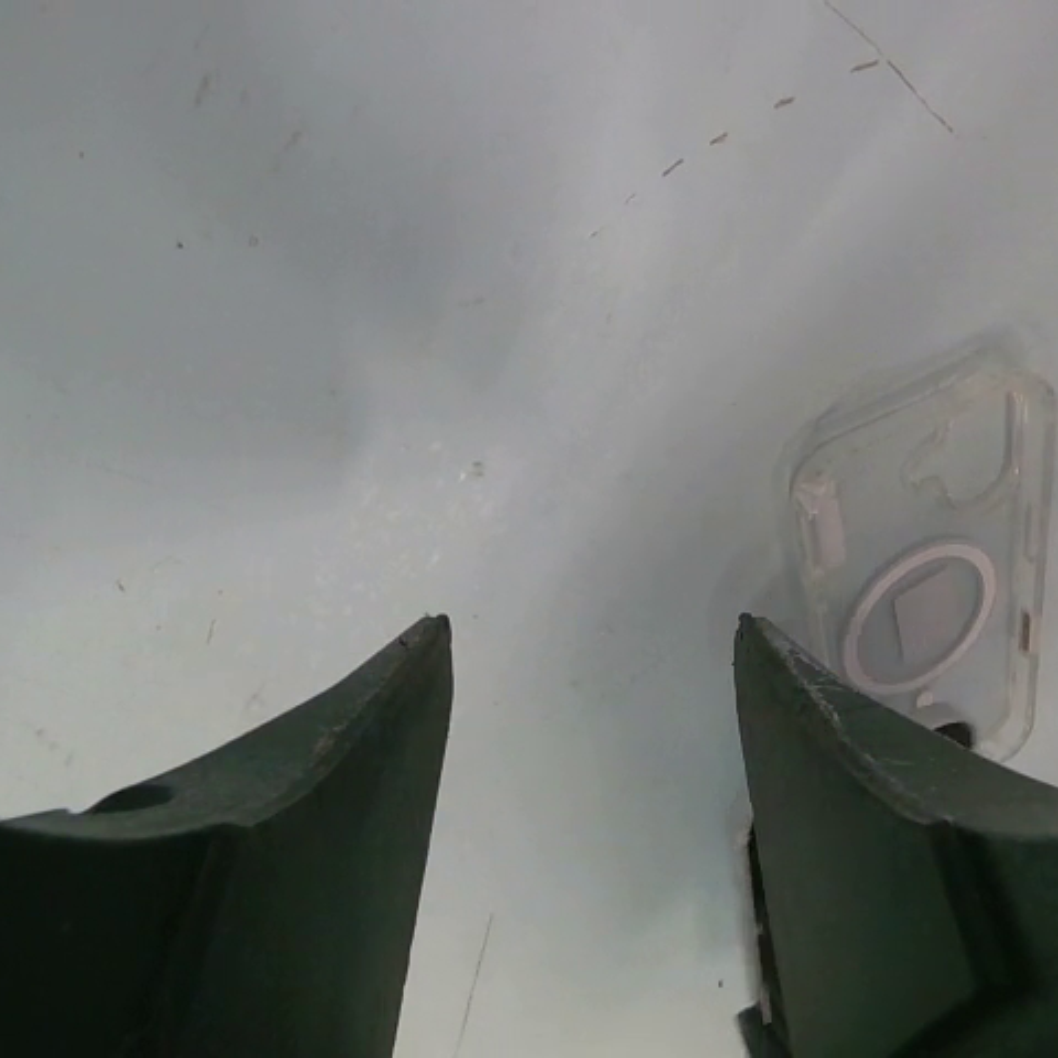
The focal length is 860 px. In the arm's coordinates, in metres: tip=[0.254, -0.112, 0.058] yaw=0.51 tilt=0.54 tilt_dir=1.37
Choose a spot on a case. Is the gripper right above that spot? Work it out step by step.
Case: pixel (929, 549)
Going straight down, the gripper lands at: (508, 514)
Error right in the image ≈ 0.121 m
Error up in the image ≈ -0.034 m
Image right, in the arm's axes = (cos(yaw), sin(yaw)) = (cos(0.51), sin(0.51)) = (0.873, 0.488)
Image up, in the arm's axes = (-sin(yaw), cos(yaw)) = (-0.488, 0.873)
Move = error right × image right + error up × image up = 0.121 × (0.873, 0.488) + (-0.034) × (-0.488, 0.873) = (0.122, 0.029) m
New position = tip + move = (0.254, -0.112) + (0.122, 0.029) = (0.376, -0.083) m
Distance to move = √(0.122² + 0.029²) = 0.125 m
Lined up (within 0.02 m)? 0.125 ≥ 0.02, so no
